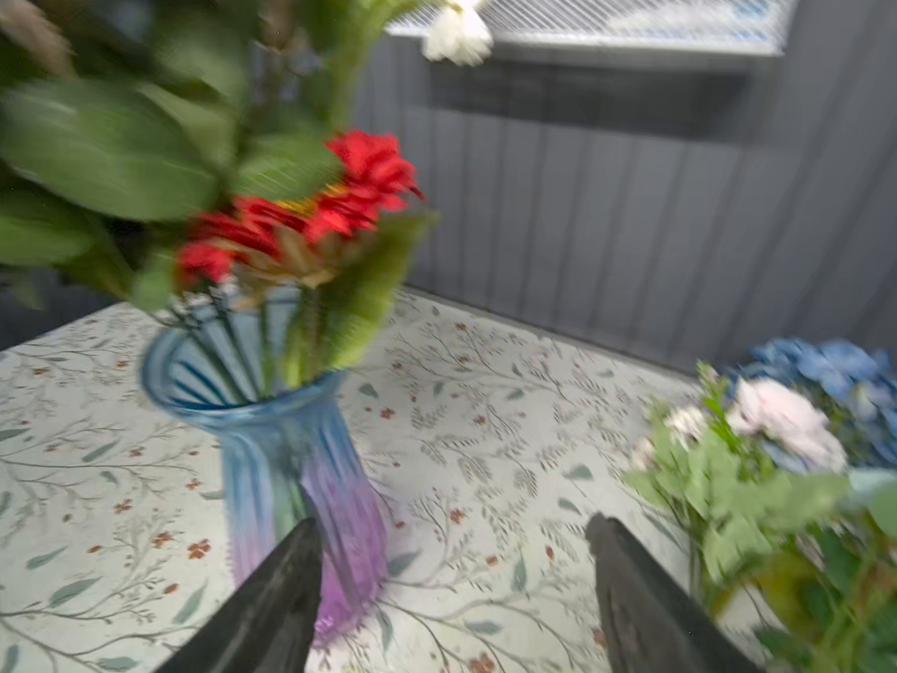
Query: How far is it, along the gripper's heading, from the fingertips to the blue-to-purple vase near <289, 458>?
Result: about 3.5 inches
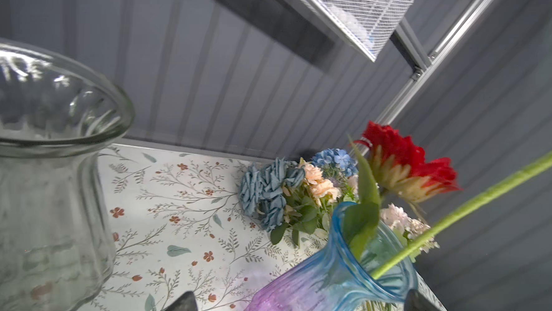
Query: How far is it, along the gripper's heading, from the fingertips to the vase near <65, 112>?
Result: about 4.0 inches
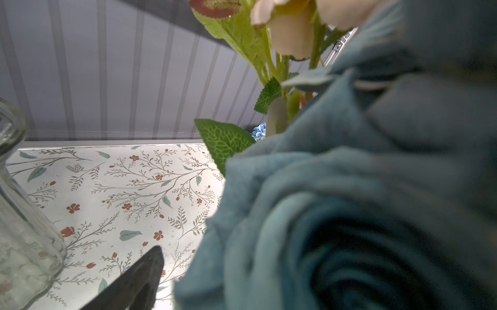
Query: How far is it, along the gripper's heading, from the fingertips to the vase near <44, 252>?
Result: about 3.6 inches
